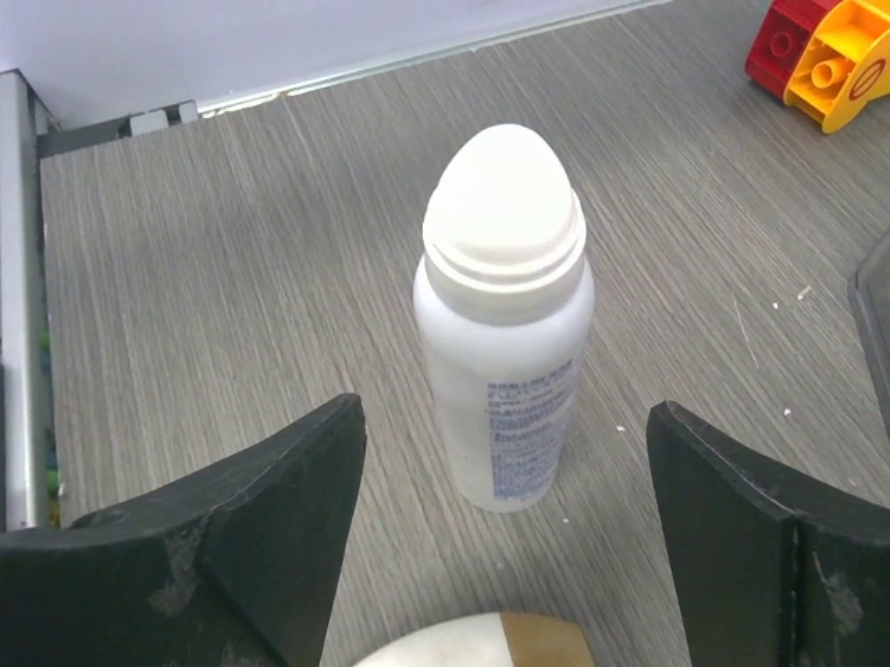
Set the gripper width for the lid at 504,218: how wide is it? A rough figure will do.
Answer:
31 mm.
